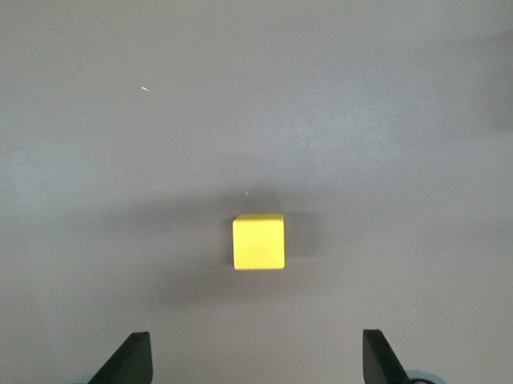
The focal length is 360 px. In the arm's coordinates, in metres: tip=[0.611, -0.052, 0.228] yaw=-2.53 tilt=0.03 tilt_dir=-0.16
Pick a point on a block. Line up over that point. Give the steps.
Block: pixel (258, 233)
Spot straight below the gripper: (272, 249)
Offset right in the image ≈ -0.013 m
Offset up in the image ≈ 0.016 m
Image right, in the arm's axes = (cos(yaw), sin(yaw)) = (cos(-2.53), sin(-2.53)) = (-0.819, -0.574)
Image up, in the arm's axes = (-sin(yaw), cos(yaw)) = (0.574, -0.819)
Move = offset right * image right + offset up * image up = -0.013 * (-0.819, -0.574) + 0.016 * (0.574, -0.819) = (0.020, -0.006) m
Goal = tip + move = (0.611, -0.052) + (0.020, -0.006) = (0.631, -0.058) m
Distance to move = sqrt(0.020^2 + (-0.006)^2) = 0.021 m
Lined up to begin with (within 0.02 m)? 0.021 >= 0.02, so no
